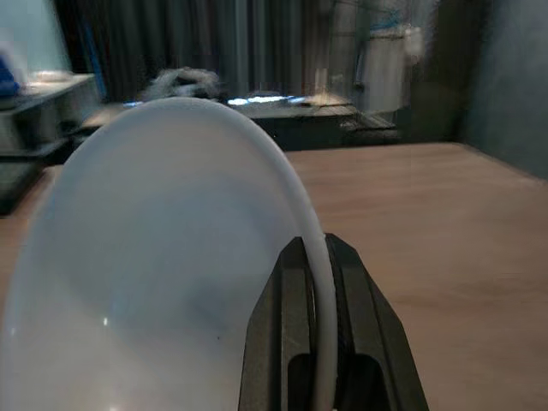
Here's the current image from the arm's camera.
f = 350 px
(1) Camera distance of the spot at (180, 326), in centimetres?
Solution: I'd say 13.4 centimetres.
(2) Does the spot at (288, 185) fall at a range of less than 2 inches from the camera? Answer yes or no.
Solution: no
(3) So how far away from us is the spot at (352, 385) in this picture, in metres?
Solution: Looks like 0.069 metres.
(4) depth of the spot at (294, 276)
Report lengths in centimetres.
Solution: It's roughly 7.8 centimetres from the lens.
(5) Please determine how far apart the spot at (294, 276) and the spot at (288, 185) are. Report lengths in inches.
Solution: Best guess: 1.0 inches.
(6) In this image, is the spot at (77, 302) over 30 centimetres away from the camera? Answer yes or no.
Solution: no
